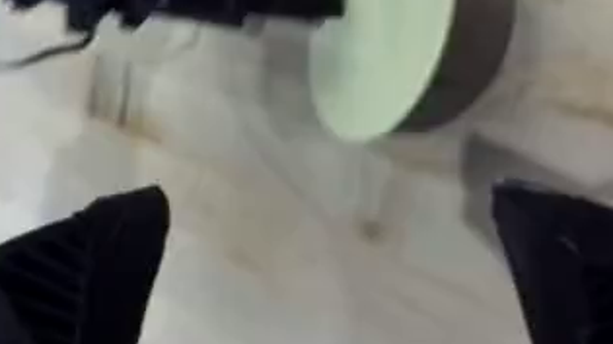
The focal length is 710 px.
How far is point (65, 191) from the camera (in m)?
0.51
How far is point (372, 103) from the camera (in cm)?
32.9
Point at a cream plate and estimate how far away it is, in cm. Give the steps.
Pixel: (388, 20)
Edges: (346, 7), (504, 54)
Apparent span = sqrt((504 - 346)**2 + (54 - 7)**2) = 165 px
Actual span ~ 8.2 cm
Depth = focal length * actual span / apparent span = 710 * 8.2 / 165 = 35.3 cm
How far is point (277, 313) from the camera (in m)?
0.41
